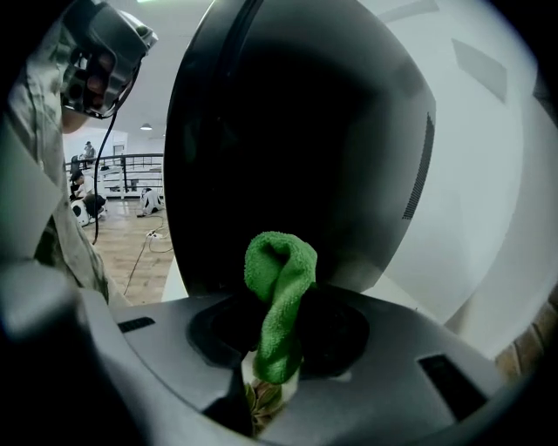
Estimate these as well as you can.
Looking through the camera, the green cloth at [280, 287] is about 8.1 centimetres away.
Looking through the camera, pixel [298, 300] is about 7.3 centimetres away.
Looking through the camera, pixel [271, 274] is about 8.5 centimetres away.
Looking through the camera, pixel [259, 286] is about 8.1 centimetres away.
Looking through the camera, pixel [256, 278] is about 8.1 centimetres away.
